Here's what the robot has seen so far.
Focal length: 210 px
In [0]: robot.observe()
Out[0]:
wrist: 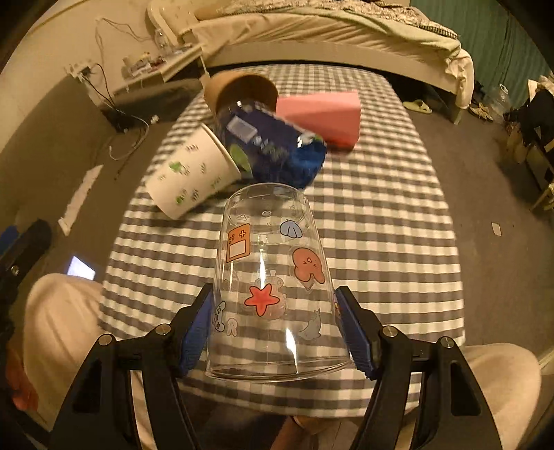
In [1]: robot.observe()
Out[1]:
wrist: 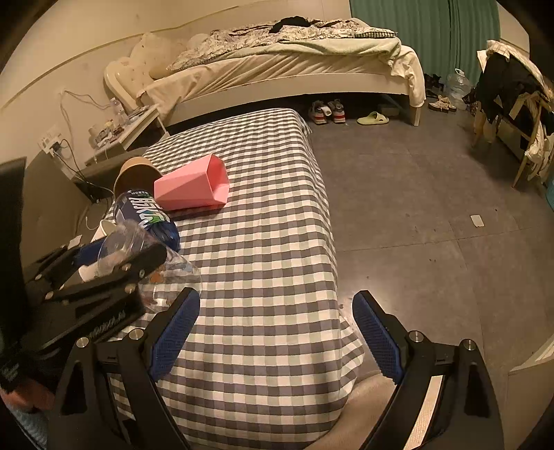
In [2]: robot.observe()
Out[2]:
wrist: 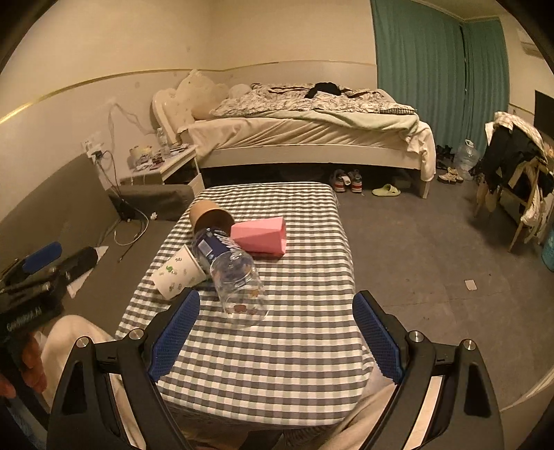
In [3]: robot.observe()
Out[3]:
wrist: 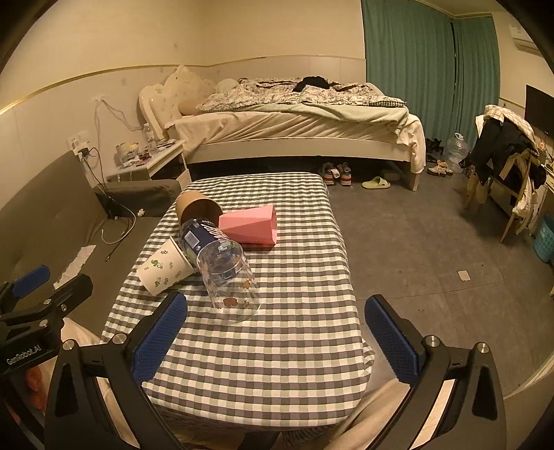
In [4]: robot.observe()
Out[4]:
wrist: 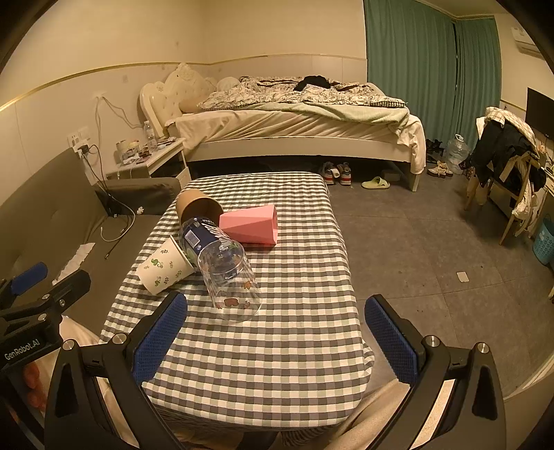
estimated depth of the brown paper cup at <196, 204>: 0.359 metres.
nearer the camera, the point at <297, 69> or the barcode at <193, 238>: The barcode at <193, 238>.
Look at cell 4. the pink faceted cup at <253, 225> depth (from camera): 0.343 metres.
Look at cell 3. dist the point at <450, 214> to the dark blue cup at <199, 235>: 1.686 metres.
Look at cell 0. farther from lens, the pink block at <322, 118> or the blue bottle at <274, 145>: The pink block.
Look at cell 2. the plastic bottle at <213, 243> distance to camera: 0.334 metres.
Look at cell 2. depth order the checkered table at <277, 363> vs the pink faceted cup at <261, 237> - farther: The pink faceted cup.
